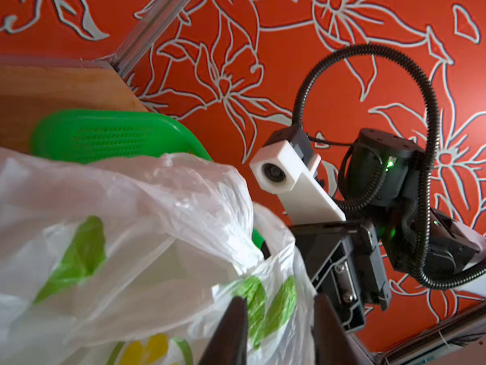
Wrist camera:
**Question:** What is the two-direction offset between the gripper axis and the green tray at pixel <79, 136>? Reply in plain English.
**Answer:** To center the green tray at pixel <79, 136> on the tool axis, the gripper moves 9.7 inches left and 1.7 inches down.

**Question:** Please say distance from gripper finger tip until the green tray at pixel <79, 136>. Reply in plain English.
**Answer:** Right now, the green tray at pixel <79, 136> is 13.7 inches from the gripper tips.

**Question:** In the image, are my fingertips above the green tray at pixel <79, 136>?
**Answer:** No.

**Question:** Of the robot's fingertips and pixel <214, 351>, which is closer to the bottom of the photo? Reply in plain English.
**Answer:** Pixel <214, 351> is closer to the bottom edge than the robot's fingertips.

